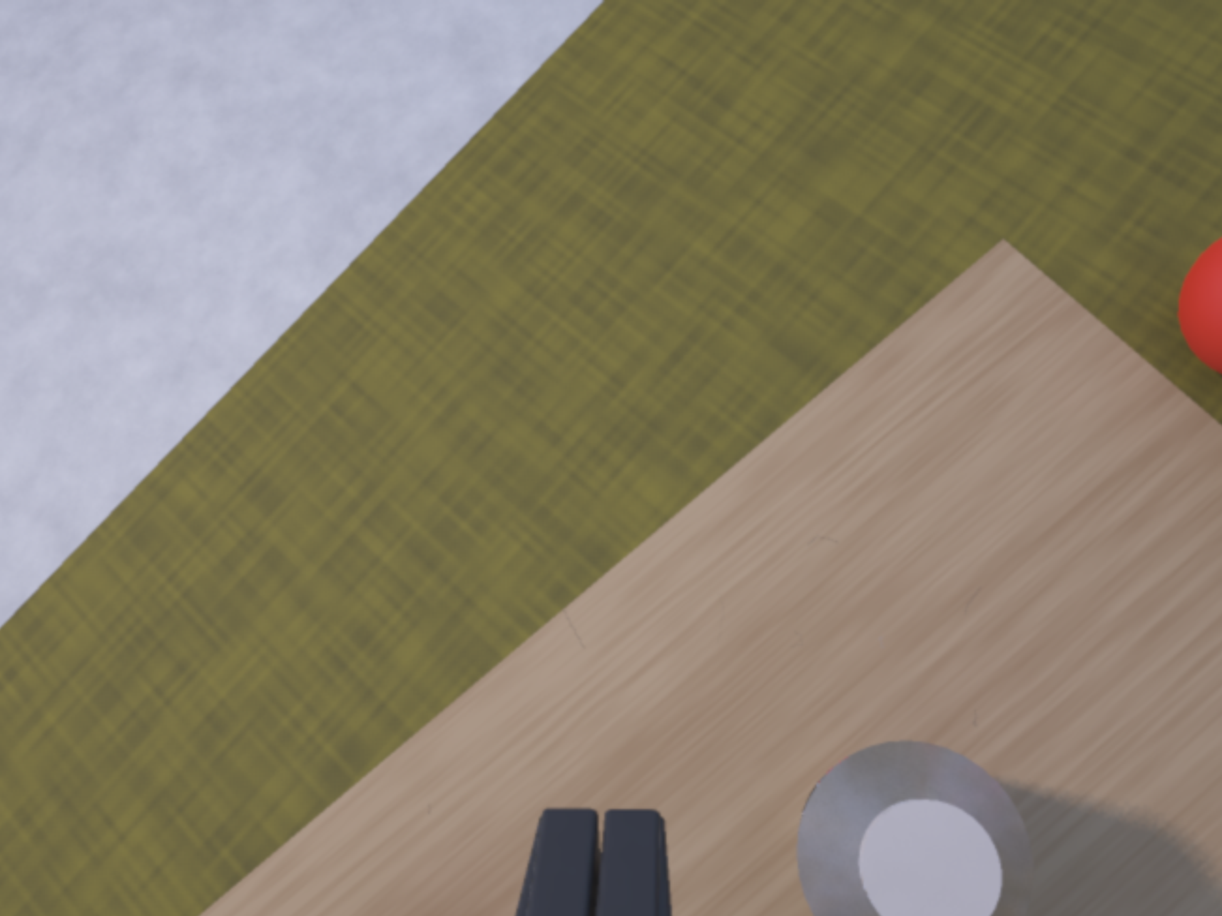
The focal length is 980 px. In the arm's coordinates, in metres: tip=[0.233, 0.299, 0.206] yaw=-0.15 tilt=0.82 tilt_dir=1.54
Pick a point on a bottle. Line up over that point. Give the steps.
Bottle: at (915, 862)
Spot straight below the gripper: (729, 808)
Offset right in the picture ≈ 0.051 m
Offset up in the picture ≈ -0.008 m
Picture right, in the arm's axes = (cos(yaw), sin(yaw)) = (cos(-0.15), sin(-0.15)) = (0.989, -0.149)
Picture up, in the arm's axes = (-sin(yaw), cos(yaw)) = (0.149, 0.989)
Move = offset right × picture right + offset up × picture up = 0.051 × (0.989, -0.149) + (-0.008) × (0.149, 0.989) = (0.049, -0.016) m
Goal = tip + move = (0.233, 0.299) + (0.049, -0.016) = (0.282, 0.283) m
Distance to move = √(0.049² + (-0.016)²) = 0.052 m
Lined up before moving (within 0.02 m)? 0.052 ≥ 0.02, so no
